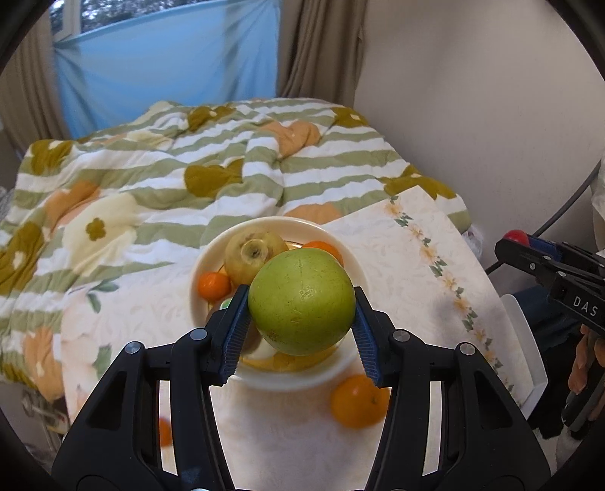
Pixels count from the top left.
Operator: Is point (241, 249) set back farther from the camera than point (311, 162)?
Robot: no
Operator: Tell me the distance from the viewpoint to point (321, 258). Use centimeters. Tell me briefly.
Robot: The camera depth at point (321, 258) is 9.9 cm.
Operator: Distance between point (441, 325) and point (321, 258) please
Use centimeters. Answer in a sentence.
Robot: Point (321, 258) lies at a distance from point (441, 325) of about 26.1 cm.
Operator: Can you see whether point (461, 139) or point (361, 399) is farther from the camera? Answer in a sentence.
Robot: Of point (461, 139) and point (361, 399), the one sitting further away is point (461, 139).
